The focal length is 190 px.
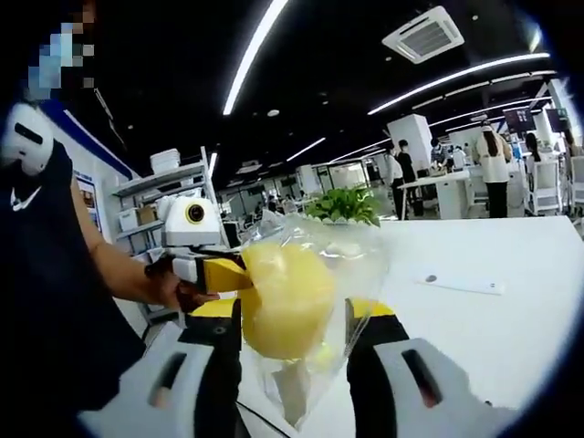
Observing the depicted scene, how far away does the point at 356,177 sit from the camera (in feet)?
17.263

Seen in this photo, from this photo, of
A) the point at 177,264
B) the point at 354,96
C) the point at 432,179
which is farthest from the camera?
the point at 354,96

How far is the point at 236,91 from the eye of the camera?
2.150m

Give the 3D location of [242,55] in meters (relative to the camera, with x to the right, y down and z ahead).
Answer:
(-0.566, -1.783, 1.520)

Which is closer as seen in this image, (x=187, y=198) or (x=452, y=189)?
(x=187, y=198)

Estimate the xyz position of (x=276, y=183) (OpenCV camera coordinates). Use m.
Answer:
(-0.496, -0.920, 5.439)

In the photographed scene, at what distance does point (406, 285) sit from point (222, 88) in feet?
9.695

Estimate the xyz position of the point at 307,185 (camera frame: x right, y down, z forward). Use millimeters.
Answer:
(403, -842, 5289)

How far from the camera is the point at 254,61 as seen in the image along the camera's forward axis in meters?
1.633

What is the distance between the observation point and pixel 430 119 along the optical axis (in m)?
4.091

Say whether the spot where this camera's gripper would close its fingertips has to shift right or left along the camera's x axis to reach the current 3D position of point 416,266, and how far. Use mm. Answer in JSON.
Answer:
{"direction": "right", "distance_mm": 420}

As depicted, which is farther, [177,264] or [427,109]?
[427,109]

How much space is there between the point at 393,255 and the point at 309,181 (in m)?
4.742

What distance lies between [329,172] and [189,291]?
5.342m

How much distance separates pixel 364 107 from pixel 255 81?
2.647 meters

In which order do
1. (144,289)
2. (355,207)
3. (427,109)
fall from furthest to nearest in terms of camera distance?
(427,109) > (355,207) > (144,289)

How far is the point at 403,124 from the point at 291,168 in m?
3.518

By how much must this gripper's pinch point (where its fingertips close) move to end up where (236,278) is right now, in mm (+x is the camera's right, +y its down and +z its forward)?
(-54, -8, 8)

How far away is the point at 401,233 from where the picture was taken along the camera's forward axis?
0.921 metres

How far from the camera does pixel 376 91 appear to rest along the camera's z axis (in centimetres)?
297.0

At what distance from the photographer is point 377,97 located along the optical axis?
10.469 feet

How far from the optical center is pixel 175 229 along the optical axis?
7.71 inches

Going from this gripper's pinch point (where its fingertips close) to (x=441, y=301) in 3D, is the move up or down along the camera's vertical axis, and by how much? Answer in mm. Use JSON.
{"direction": "down", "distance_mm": 165}

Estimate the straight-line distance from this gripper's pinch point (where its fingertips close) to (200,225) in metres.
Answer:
0.163

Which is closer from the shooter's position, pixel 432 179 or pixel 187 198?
pixel 187 198

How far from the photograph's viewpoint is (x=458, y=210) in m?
2.150

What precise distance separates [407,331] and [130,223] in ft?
8.668
